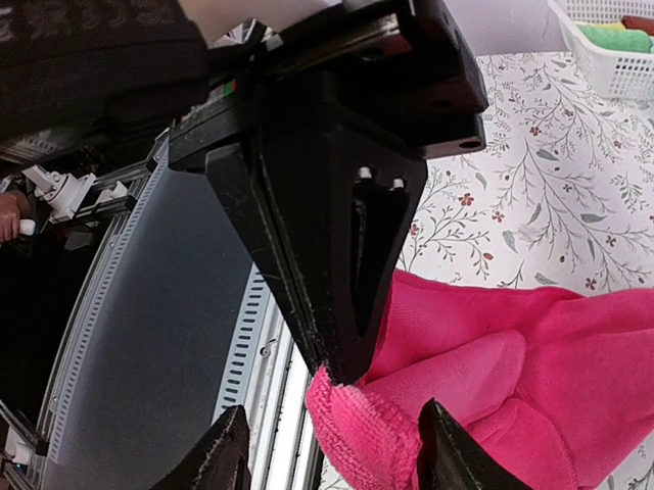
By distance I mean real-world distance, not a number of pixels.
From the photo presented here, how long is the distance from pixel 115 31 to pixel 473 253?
376mm

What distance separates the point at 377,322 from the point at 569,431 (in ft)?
0.87

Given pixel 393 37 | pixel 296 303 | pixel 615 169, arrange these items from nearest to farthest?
pixel 393 37, pixel 296 303, pixel 615 169

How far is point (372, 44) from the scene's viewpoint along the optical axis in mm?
72

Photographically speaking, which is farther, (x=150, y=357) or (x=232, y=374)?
(x=150, y=357)

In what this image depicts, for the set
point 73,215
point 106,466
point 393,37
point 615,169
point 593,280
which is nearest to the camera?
point 393,37

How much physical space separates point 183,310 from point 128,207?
35.1cm

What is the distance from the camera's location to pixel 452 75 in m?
0.08

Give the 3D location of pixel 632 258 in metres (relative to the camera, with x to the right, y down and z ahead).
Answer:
(0.330, 0.018, 0.279)

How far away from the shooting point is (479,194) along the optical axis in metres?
0.40

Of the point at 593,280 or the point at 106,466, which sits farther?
the point at 106,466

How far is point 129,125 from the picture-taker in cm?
4.8

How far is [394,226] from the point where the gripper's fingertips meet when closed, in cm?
6.5

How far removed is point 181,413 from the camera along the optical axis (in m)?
0.37

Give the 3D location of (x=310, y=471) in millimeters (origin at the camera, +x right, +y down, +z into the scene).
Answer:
(-18, 225, 292)

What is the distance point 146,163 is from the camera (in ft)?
2.38

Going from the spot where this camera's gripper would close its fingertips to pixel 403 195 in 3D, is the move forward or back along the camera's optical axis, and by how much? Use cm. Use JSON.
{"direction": "forward", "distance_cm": 2.1}

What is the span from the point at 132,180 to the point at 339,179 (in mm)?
844

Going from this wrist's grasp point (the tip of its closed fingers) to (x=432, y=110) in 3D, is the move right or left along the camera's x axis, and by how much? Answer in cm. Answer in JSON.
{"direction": "right", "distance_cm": 3.0}

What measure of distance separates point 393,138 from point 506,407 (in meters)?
0.26

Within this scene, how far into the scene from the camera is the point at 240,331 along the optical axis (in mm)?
409

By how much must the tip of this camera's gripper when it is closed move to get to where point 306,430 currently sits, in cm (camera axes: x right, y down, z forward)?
(-2.4, 13.7, 22.4)

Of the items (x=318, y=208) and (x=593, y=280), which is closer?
(x=318, y=208)

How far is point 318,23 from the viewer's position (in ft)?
0.24

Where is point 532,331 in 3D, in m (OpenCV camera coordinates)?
(0.183, 0.080, 0.269)

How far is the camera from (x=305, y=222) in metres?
0.09

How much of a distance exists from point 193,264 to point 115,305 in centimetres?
18.6
